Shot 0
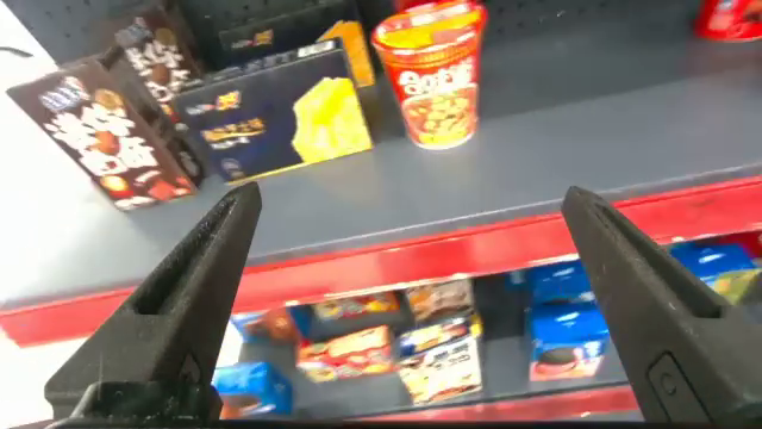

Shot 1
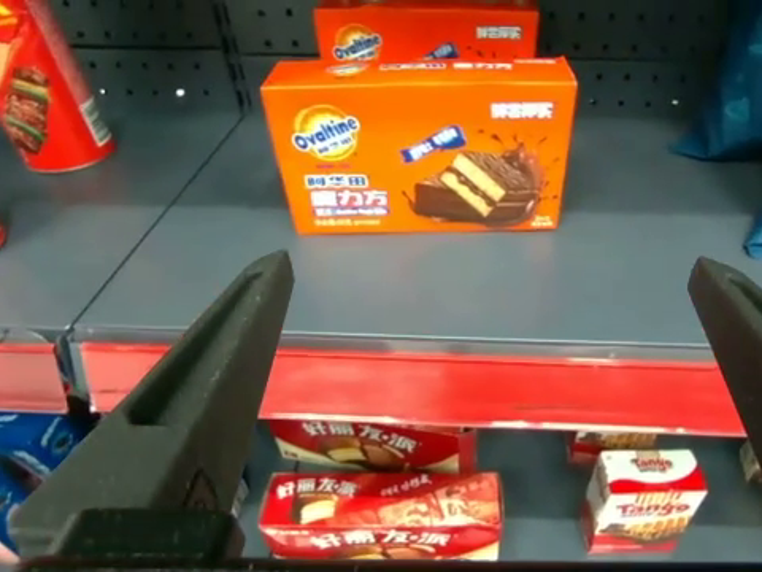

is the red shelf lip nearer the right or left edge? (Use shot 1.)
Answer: Left
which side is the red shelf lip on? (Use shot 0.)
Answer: Right
